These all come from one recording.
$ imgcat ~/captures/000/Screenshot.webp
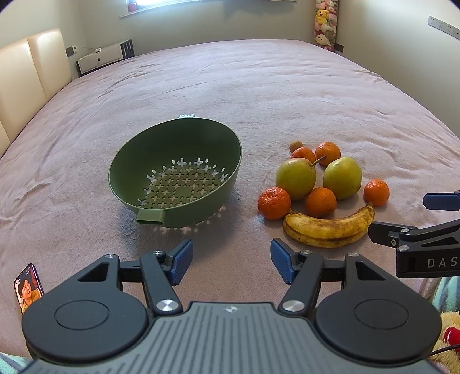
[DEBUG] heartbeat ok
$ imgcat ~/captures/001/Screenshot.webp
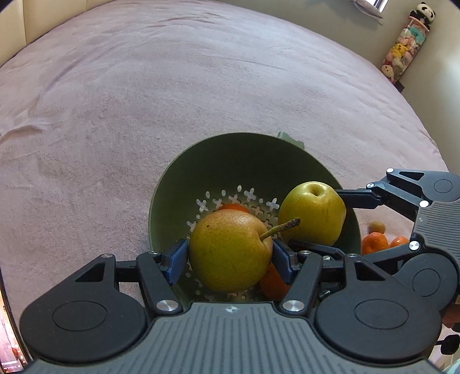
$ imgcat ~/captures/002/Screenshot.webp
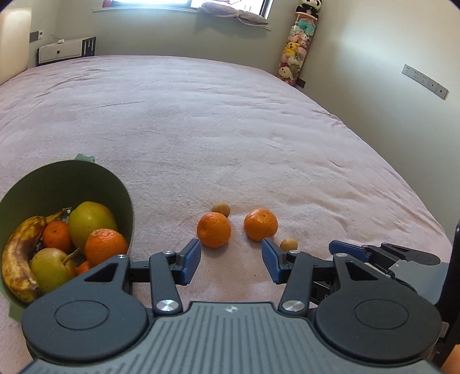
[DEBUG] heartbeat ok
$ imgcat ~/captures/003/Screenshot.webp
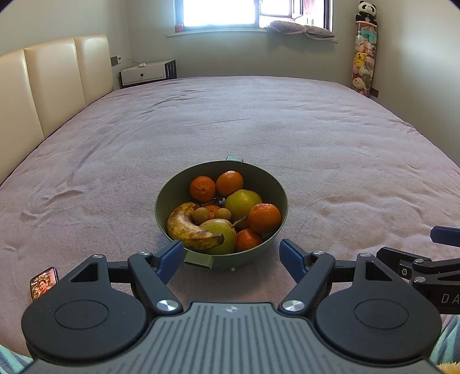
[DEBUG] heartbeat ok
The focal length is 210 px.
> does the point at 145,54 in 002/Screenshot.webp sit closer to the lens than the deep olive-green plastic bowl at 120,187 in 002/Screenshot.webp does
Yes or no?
no
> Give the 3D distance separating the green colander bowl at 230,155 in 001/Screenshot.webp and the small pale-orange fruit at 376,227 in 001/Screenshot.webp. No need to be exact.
24 centimetres
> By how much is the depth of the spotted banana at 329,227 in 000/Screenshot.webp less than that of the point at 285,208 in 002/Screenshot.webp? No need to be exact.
11 centimetres
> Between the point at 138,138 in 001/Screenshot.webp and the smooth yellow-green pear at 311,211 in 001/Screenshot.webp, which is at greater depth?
the point at 138,138 in 001/Screenshot.webp
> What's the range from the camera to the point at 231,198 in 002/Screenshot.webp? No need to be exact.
34 centimetres
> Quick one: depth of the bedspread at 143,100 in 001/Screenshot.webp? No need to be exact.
31 centimetres
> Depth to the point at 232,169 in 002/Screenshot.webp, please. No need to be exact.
40 centimetres
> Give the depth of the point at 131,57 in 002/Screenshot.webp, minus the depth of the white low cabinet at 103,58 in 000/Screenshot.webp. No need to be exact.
-31 centimetres
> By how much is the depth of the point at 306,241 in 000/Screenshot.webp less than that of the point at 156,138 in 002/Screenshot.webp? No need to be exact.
17 centimetres
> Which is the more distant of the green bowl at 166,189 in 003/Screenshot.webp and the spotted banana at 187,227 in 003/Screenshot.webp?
the green bowl
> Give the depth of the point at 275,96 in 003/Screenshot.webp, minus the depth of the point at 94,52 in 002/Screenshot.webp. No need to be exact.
-42 centimetres
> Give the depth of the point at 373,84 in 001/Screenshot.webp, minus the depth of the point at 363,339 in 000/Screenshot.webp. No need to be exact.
68 centimetres
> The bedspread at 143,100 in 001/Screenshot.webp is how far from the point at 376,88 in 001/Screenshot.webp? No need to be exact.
93 centimetres
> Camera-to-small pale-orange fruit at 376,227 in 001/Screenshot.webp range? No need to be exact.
27 centimetres
